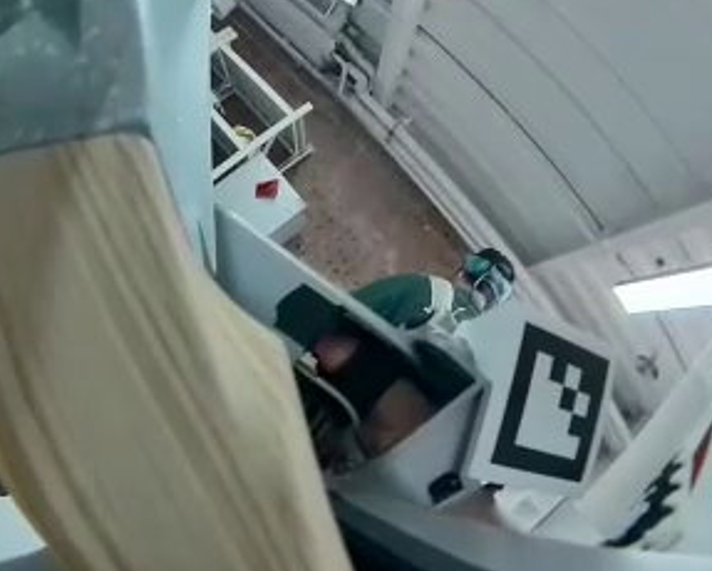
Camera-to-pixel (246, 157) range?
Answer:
It's about 2.50 m away.
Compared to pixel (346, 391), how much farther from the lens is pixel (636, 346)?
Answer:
That's about 2.52 m.
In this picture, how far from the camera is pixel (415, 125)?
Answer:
The camera is 3.30 m from pixel (415, 125).
